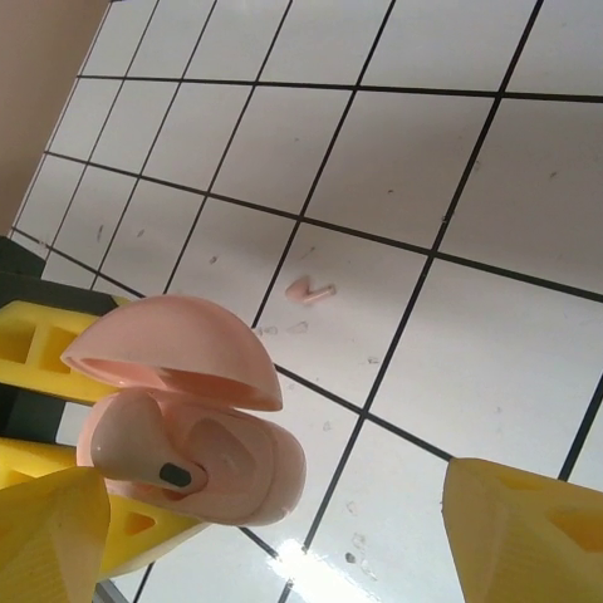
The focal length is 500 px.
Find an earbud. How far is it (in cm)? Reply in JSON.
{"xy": [130, 449], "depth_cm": 9.4}
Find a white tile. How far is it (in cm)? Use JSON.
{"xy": [562, 206], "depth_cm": 25.1}
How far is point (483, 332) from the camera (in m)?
0.259
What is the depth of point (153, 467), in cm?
9.2
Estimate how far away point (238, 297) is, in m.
0.362
